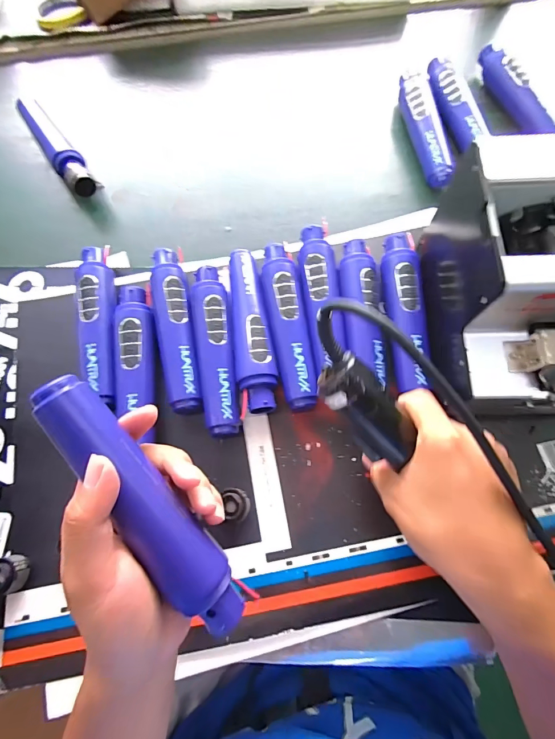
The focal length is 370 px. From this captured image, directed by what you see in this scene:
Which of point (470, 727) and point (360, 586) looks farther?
point (470, 727)

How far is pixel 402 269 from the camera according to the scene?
365 mm

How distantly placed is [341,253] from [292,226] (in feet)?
0.30

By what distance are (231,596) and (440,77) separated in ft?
1.98

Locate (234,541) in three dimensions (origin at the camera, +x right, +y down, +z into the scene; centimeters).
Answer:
(-3.8, 15.1, 32.3)

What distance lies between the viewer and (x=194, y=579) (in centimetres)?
21.0

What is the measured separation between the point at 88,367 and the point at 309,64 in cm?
56.6

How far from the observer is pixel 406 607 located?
297mm

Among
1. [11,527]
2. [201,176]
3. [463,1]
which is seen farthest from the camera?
[463,1]

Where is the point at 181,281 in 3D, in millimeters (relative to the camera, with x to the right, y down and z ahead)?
(-99, -91, 381)

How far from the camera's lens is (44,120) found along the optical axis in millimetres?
488

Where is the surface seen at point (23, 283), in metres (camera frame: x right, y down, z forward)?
(-0.290, -0.098, 0.422)

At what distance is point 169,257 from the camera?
39.5 centimetres

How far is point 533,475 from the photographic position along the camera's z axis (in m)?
0.33

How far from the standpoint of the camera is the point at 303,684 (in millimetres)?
376

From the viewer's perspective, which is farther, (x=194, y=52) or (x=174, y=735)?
(x=194, y=52)

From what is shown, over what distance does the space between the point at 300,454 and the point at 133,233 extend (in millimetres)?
332

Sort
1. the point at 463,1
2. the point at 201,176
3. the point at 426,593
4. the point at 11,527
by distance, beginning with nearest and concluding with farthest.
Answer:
the point at 426,593
the point at 11,527
the point at 201,176
the point at 463,1

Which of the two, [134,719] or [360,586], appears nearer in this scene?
[134,719]

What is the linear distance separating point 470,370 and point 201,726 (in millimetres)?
463

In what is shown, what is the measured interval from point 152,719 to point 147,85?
0.73 metres

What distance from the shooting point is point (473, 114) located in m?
0.44

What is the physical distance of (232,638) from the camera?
0.981 feet
